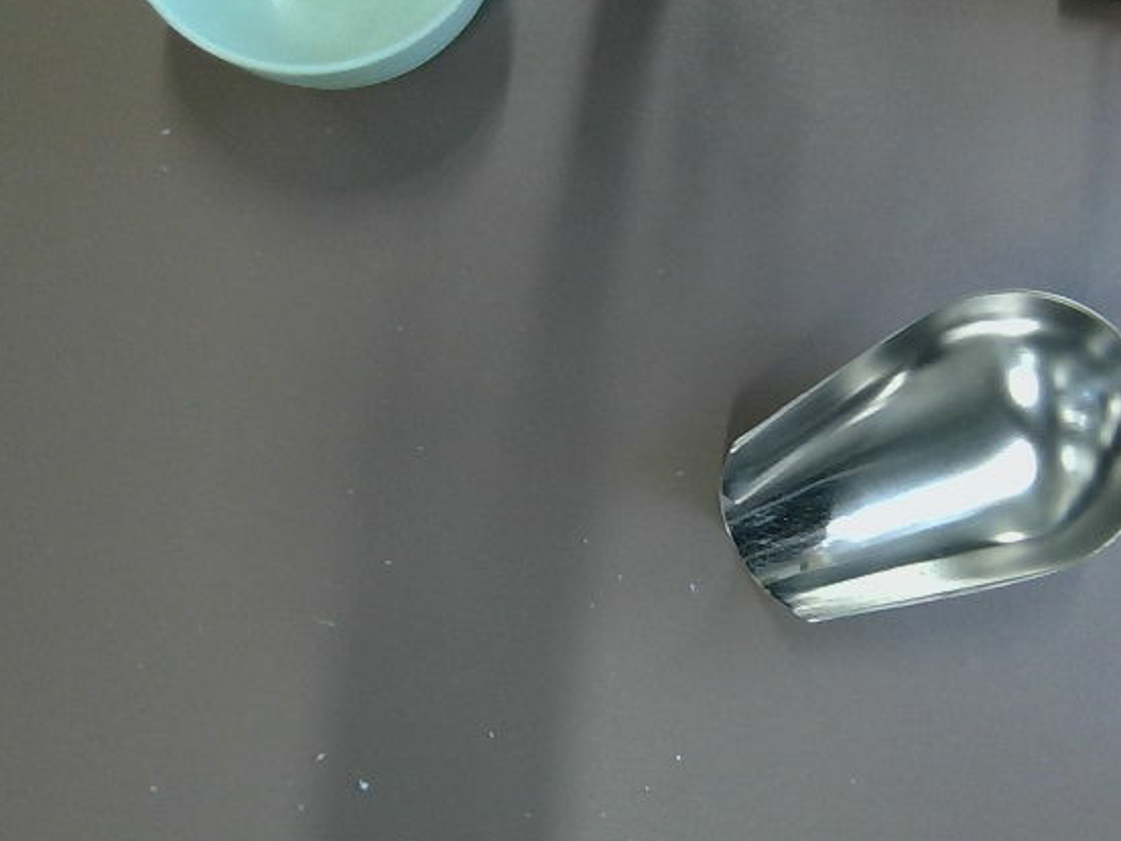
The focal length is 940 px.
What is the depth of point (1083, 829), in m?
0.349
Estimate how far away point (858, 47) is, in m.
0.366
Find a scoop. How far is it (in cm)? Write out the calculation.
Pixel: (943, 460)
Edges: (981, 294), (1043, 574)
Size in pixels = √((1043 - 981)² + (574 - 294)²) = 287 px
True size ≈ 10.3 cm
Depth = focal length · true size / size in pixels = 940 · 10.3 / 287 = 33.7 cm
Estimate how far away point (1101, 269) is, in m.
0.360
